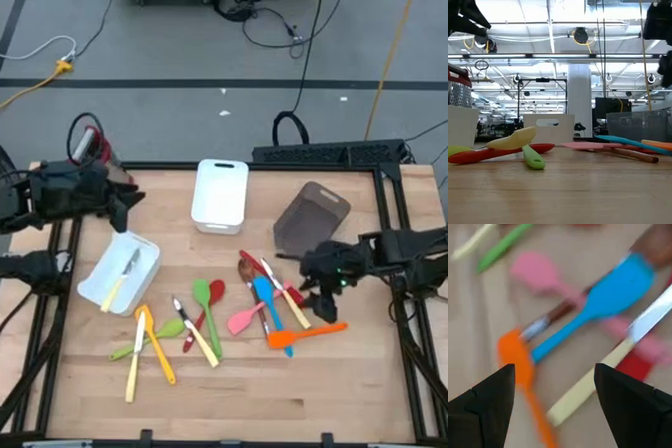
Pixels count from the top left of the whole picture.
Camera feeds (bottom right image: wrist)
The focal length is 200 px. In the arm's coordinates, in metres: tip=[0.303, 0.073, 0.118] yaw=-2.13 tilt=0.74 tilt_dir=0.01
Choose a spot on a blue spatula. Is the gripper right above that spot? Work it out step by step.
Blue spatula: at (608, 295)
Spot straight below the gripper: (594, 379)
Gap right in the picture ≈ 0.023 m
Gap up in the picture ≈ 0.080 m
Picture right, in the arm's axes = (cos(yaw), sin(yaw)) = (cos(-2.13), sin(-2.13)) = (-0.531, -0.848)
Picture up, in the arm's axes = (-sin(yaw), cos(yaw)) = (0.848, -0.531)
Move = gap right × picture right + gap up × picture up = 0.023 × (-0.531, -0.848) + 0.080 × (0.848, -0.531) = (0.056, -0.062) m
Goal = tip + move = (0.303, 0.073) + (0.056, -0.062) = (0.359, 0.011) m
Length of the move = √(0.056² + (-0.062)²) = 0.084 m
Lined up (within 0.02 m)? 0.084 ≥ 0.02, so no
